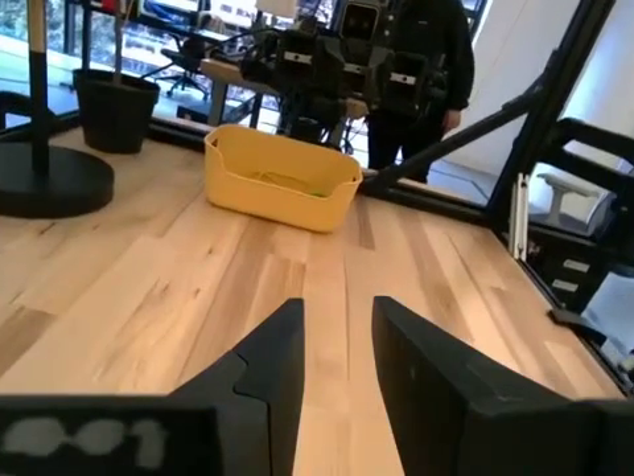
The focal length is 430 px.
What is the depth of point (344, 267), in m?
0.495
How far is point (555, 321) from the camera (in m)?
0.508
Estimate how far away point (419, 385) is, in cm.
7.6
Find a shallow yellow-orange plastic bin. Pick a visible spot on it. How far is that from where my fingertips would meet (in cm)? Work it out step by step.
Where the fingertips would meet: at (343, 317), depth: about 11.0 cm
Shallow yellow-orange plastic bin: at (255, 187), depth: about 53.2 cm
Forward = object depth - fingertip depth = 53.2 - 11.0 = 42.2 cm
Right of the fingertips: about -7.0 cm
Down from the fingertips: about -8.8 cm
Straight-line distance = sqrt(forward^2 + right^2 + down^2) = sqrt(42.2^2 + (-7.0)^2 + (-8.8)^2) = 43.7 cm
